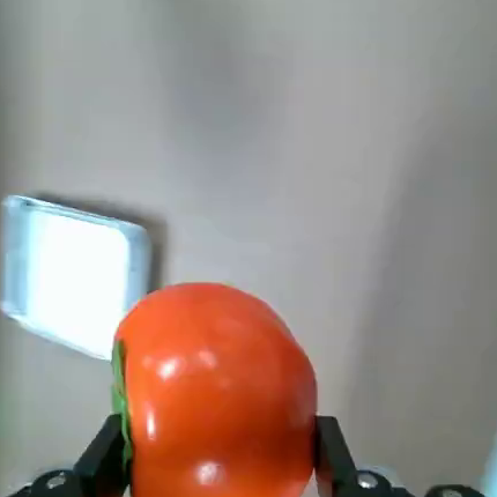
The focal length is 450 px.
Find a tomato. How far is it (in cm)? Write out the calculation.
Location: (221, 395)
Edges: (129, 423), (316, 399)
Size in pixels = sqrt((316 - 129)^2 + (423 - 399)^2) = 189 px
Real size: about 5.7 cm
Depth = focal length * real size / size in pixels = 450 * 5.7 / 189 = 13.6 cm
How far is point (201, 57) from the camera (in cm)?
39.3
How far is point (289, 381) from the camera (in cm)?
13.2
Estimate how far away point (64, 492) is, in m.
0.100
